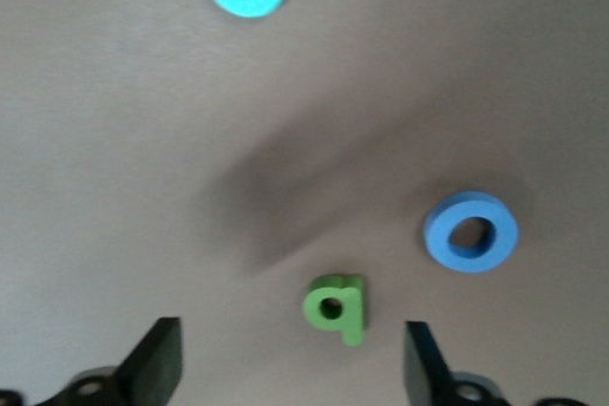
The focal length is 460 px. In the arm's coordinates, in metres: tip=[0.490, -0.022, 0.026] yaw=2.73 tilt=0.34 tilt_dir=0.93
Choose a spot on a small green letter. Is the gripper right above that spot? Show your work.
Small green letter: pixel (334, 301)
Spot straight below the gripper: (302, 295)
Error right in the picture ≈ 0.014 m
Error up in the picture ≈ -0.006 m
Picture right, in the arm's axes = (cos(yaw), sin(yaw)) = (cos(2.73), sin(2.73)) = (-0.916, 0.400)
Picture up, in the arm's axes = (-sin(yaw), cos(yaw)) = (-0.400, -0.916)
Move = error right * picture right + error up * picture up = 0.014 * (-0.916, 0.400) + (-0.006) * (-0.400, -0.916) = (-0.010, 0.011) m
Goal = tip + move = (0.490, -0.022) + (-0.010, 0.011) = (0.480, -0.011) m
Distance to move = sqrt((-0.010)^2 + 0.011^2) = 0.015 m
Lined up (within 0.02 m)? 0.015 < 0.02, so yes
